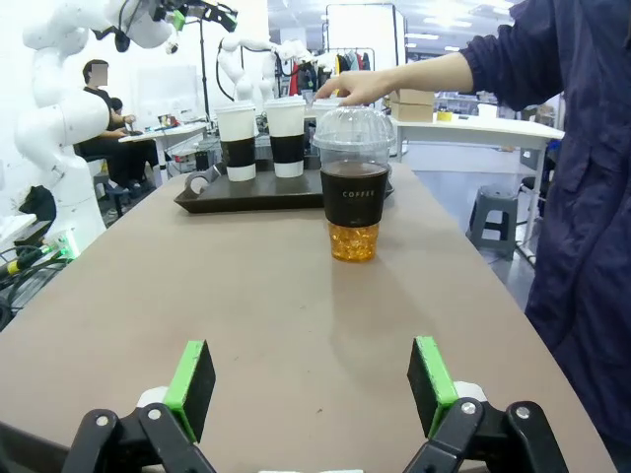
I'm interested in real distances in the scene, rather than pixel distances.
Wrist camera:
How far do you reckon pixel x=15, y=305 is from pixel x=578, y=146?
103.5 centimetres
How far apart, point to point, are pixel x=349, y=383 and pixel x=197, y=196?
53.2 centimetres
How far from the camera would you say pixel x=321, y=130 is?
36.9 centimetres
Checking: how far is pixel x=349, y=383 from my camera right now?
25.9 centimetres
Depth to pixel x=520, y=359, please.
26.2 centimetres
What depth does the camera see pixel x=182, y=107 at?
234.9 centimetres
